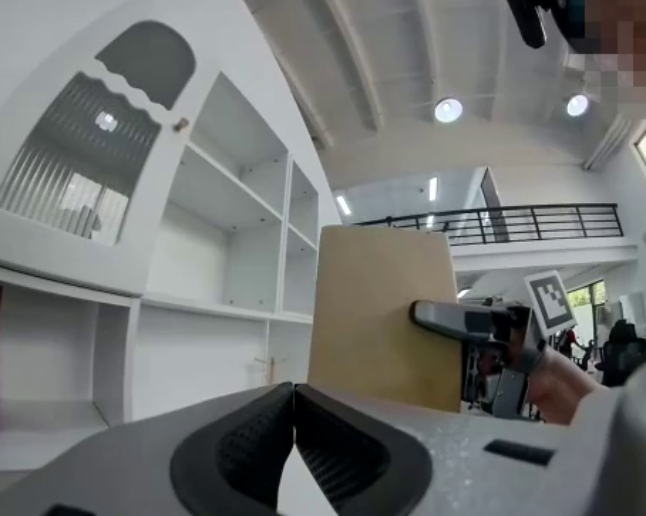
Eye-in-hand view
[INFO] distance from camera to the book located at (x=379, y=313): 21cm.
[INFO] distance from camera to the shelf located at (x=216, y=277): 69cm.
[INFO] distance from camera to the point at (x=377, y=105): 445cm.
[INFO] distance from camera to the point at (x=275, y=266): 66cm.
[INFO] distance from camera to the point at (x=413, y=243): 24cm.
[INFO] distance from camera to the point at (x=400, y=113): 456cm.
